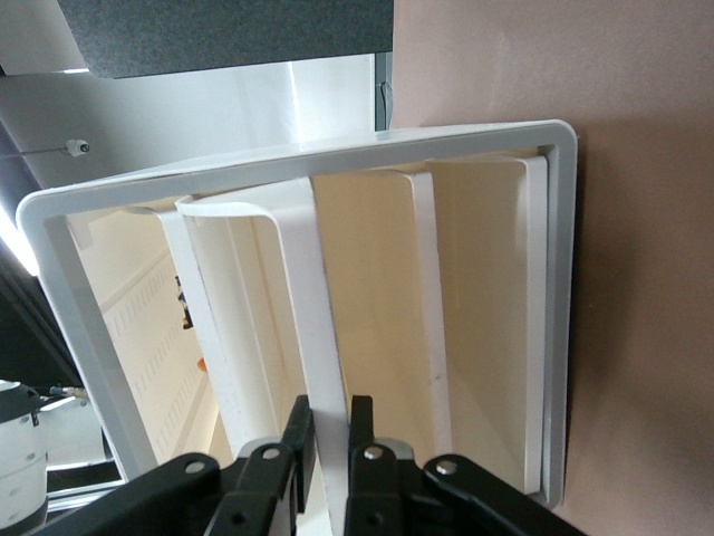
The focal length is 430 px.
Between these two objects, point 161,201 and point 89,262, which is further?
point 89,262

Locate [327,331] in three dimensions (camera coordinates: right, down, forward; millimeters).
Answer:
(-11, 19, 145)

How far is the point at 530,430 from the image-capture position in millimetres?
309

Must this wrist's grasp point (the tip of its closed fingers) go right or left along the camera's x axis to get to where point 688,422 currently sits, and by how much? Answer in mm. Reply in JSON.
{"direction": "right", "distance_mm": 161}

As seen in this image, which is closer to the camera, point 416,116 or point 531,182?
point 531,182

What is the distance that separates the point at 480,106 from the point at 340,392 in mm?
302

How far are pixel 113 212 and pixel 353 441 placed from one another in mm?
236

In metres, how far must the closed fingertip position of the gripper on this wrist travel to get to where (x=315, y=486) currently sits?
0.04

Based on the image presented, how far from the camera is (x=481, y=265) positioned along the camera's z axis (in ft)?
1.06

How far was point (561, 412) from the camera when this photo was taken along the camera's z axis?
29.6 centimetres

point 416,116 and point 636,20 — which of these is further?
point 416,116

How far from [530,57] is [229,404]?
292 millimetres

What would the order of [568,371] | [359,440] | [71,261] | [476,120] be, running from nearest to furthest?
[359,440] < [71,261] < [568,371] < [476,120]

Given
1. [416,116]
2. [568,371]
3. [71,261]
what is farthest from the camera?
[416,116]

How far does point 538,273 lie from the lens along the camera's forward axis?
26.7 centimetres

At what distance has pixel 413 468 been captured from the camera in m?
0.12

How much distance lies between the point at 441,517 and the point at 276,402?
0.714 ft

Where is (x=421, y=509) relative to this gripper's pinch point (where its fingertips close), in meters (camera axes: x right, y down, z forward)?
(0.026, -0.002, -0.056)

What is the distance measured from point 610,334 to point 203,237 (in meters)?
0.23

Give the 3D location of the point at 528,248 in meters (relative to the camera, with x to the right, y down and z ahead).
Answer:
(0.103, -0.015, 0.265)

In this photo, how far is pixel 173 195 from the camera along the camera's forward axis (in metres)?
0.21

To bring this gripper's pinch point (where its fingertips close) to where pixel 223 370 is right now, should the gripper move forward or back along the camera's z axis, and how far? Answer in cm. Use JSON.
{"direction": "forward", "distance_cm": 9.0}

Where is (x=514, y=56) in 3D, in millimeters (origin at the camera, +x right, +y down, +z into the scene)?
(107, -150, 298)

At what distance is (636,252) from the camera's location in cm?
21.4

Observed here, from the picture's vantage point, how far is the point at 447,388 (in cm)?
28.4

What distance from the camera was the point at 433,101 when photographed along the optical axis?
1.575 feet

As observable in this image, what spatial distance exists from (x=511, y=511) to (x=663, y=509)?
18.9 cm
